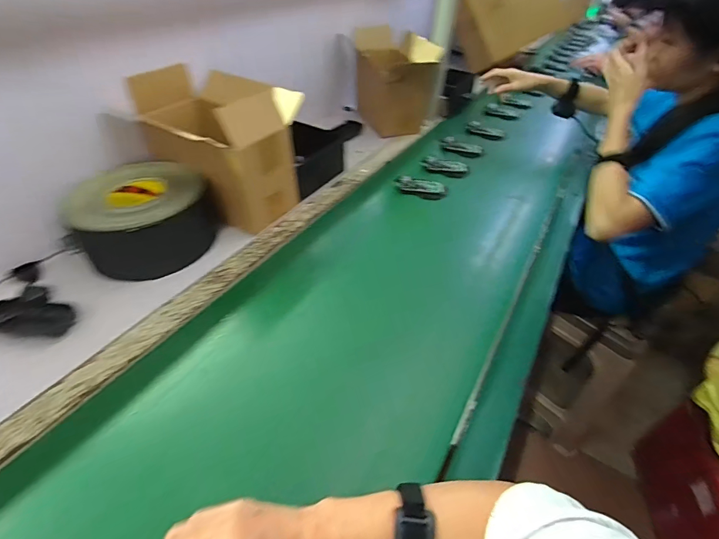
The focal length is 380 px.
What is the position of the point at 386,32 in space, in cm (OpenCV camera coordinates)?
(7.5, -63.8, 101.7)

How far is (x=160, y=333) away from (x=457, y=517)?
1.428ft

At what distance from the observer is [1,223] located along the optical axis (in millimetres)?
644

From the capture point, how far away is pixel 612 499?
1.077 m

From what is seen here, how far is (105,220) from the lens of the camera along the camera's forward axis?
1.855ft

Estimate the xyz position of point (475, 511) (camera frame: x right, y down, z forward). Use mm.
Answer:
(107, 221, 340)

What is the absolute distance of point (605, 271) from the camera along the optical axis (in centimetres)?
94.2

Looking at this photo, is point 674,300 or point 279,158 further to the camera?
point 674,300

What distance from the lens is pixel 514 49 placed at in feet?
4.564

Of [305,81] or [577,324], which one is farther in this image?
[305,81]

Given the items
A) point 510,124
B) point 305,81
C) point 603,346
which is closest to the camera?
point 603,346

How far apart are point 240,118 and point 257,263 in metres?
0.227

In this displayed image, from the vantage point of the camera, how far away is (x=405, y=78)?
0.946 metres

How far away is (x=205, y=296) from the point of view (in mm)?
593

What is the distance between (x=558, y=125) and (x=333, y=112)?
70.3 centimetres

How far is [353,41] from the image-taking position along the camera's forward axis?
3.372 ft

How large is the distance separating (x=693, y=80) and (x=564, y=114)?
0.385 metres

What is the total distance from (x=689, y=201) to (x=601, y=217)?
0.286 metres

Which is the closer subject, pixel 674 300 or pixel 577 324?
pixel 577 324

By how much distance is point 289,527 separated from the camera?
32.1 cm

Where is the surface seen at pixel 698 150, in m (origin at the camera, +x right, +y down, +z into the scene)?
(0.615, -0.218, 0.642)

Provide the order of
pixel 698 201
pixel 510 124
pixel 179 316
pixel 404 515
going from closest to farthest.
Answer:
1. pixel 404 515
2. pixel 179 316
3. pixel 698 201
4. pixel 510 124

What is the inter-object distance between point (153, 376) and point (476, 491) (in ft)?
1.331
